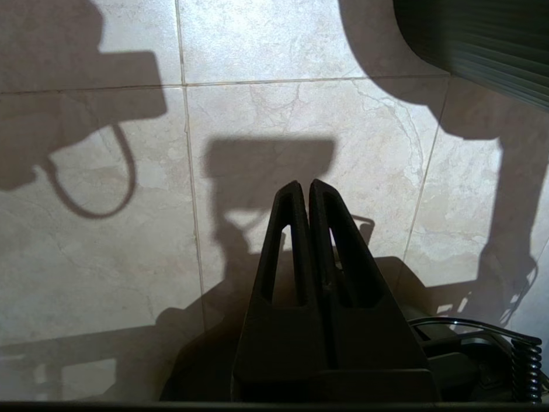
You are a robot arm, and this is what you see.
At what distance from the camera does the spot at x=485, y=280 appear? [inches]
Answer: Somewhere near 25.6 inches.
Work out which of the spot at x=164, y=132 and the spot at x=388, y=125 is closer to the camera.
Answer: The spot at x=164, y=132 is closest.
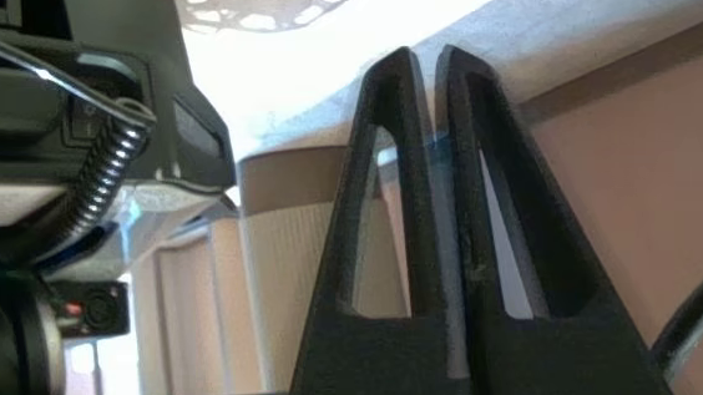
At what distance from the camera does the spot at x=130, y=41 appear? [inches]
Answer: Somewhere near 21.2 inches.
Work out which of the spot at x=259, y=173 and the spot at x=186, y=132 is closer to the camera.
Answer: The spot at x=186, y=132 is closest.
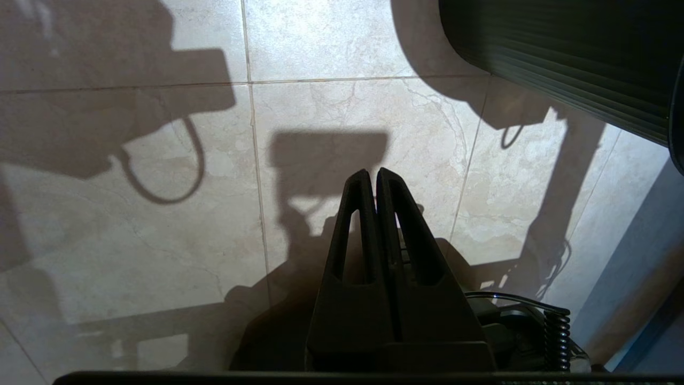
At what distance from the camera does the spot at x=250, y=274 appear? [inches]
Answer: Somewhere near 19.0 inches.
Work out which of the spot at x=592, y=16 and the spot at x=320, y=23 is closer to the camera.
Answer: The spot at x=592, y=16 is closest.
